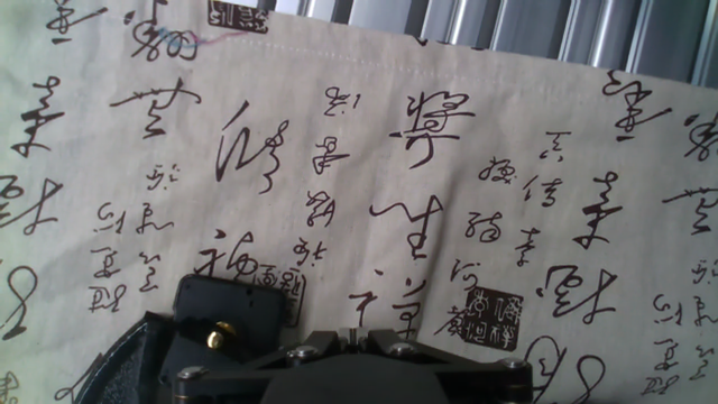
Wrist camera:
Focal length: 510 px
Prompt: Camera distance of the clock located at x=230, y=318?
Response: Close to 25.0 cm.

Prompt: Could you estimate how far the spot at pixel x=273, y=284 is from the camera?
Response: 27.2 cm or so.

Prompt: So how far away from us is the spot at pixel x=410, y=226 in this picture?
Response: Its depth is about 27.2 cm.

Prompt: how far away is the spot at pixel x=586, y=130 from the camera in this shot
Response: I'd say 27.7 cm.

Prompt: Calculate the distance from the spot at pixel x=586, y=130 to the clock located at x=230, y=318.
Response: roughly 21.2 cm

